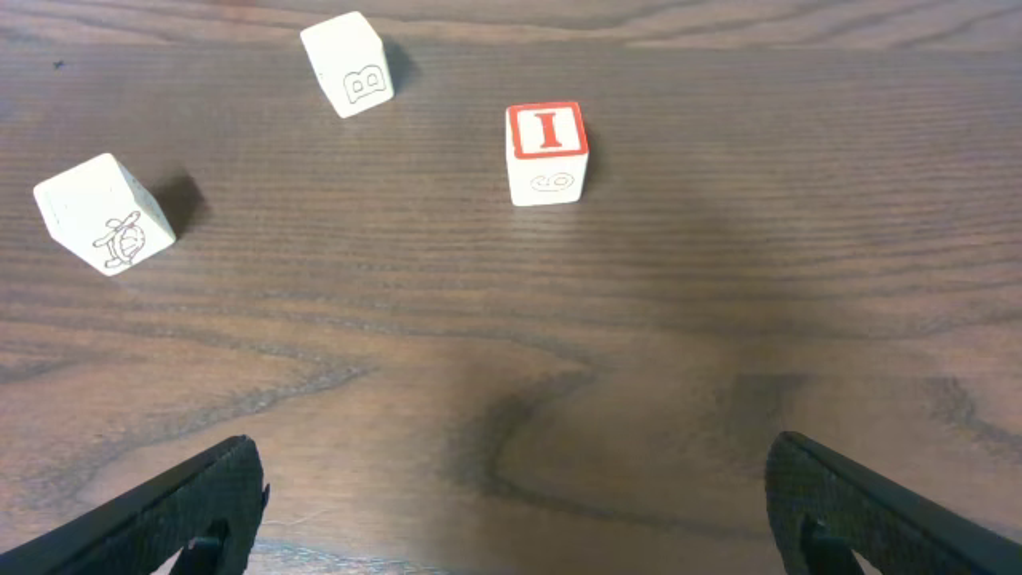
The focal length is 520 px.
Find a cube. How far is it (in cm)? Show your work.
Location: (342, 42)
Edges: (318, 76), (382, 51)
Size in the image = sqrt((382 - 318)**2 + (76 - 51)**2) = 69 px
Actual size ~ 3.1 cm
Depth = focal length * actual size / size in the image = 520 * 3.1 / 69 = 23.4 cm
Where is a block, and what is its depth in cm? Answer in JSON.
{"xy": [101, 213], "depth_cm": 19.1}
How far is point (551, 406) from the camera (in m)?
0.18
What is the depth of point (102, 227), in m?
0.19
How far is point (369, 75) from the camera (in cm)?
24.0
